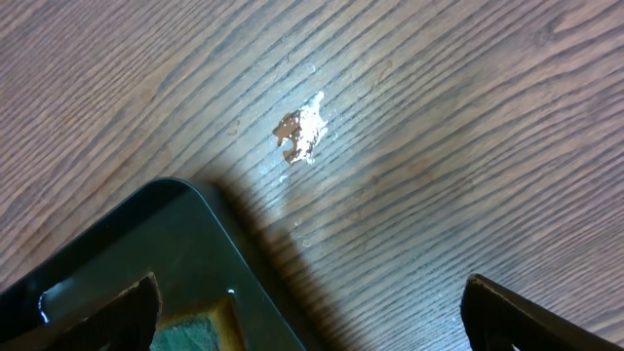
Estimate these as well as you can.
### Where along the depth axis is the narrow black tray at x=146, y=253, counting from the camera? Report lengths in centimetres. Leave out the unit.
22.1

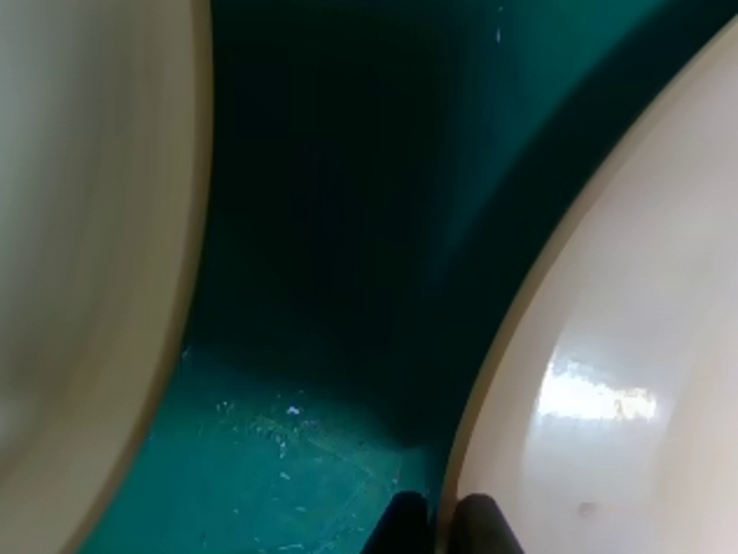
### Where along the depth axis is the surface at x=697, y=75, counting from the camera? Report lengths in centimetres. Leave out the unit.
8.8

